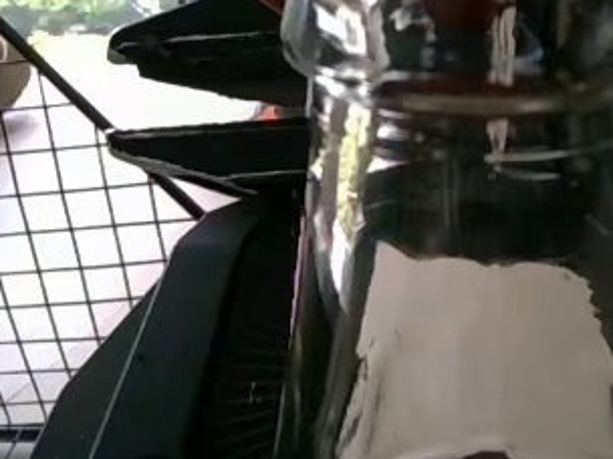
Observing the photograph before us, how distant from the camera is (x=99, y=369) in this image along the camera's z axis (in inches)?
2.70

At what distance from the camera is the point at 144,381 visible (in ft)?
0.215

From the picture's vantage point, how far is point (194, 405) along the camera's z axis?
0.205ft

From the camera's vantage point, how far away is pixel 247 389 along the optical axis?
0.065 metres

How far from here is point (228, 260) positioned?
7.4cm
